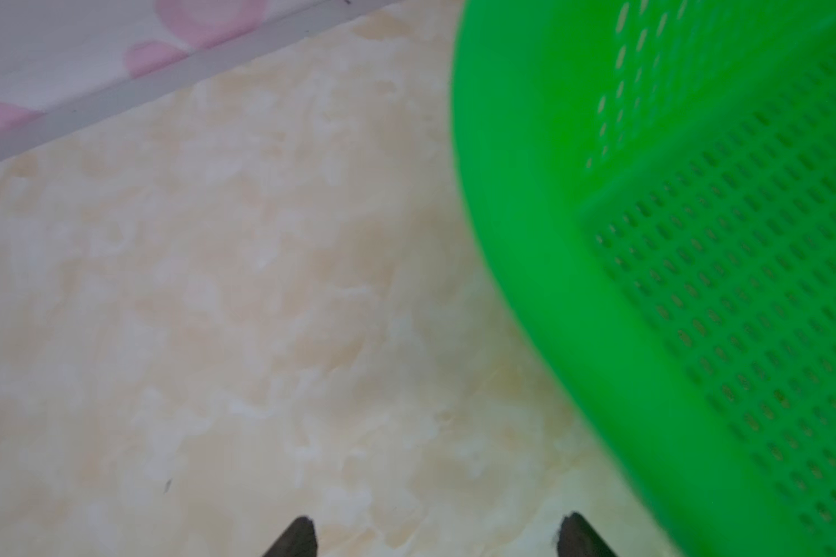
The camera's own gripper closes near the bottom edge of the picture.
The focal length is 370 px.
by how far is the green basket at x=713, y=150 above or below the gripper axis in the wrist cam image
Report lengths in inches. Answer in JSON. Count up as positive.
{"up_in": 3.1}

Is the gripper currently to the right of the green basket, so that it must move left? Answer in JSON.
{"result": false}

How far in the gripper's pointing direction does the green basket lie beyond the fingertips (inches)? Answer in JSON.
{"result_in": 4.0}

